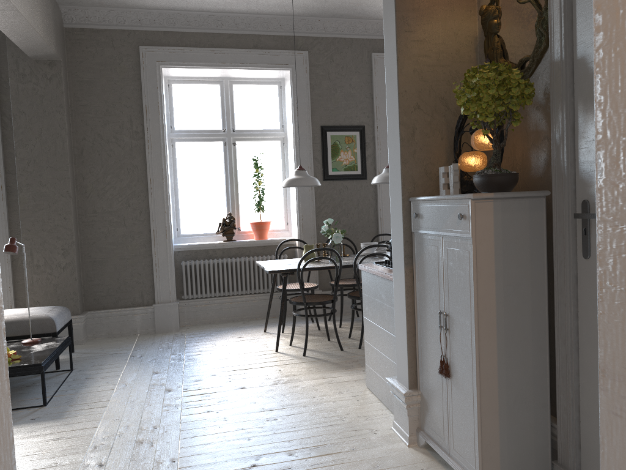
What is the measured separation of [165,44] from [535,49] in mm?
4372

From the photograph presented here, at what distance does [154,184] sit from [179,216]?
1.93ft

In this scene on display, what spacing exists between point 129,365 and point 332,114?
3368 mm

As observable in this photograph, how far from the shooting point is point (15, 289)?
5.38 meters

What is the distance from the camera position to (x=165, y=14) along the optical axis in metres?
5.55

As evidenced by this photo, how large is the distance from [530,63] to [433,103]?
541 millimetres

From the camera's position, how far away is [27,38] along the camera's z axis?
4.54 meters

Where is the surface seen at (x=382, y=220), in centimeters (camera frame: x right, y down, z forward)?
(54, -17, 630)

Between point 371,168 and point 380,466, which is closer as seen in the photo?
point 380,466

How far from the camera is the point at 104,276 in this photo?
5580 mm

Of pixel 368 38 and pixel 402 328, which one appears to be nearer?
pixel 402 328

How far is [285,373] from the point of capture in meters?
4.15

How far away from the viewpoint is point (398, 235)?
112 inches

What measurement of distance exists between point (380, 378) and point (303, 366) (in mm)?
1015

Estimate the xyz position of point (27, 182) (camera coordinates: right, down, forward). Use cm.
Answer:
(-295, -50, 518)

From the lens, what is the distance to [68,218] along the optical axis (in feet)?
17.4

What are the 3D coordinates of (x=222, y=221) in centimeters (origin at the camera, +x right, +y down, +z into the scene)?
(-128, -15, 608)

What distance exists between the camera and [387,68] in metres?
2.87

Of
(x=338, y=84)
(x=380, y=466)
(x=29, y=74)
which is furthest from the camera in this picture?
(x=338, y=84)

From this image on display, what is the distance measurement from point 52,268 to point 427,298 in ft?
13.6

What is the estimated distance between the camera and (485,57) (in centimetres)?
276

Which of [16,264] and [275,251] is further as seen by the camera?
[275,251]

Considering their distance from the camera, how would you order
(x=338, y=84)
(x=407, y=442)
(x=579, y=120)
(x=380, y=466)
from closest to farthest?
(x=579, y=120)
(x=380, y=466)
(x=407, y=442)
(x=338, y=84)
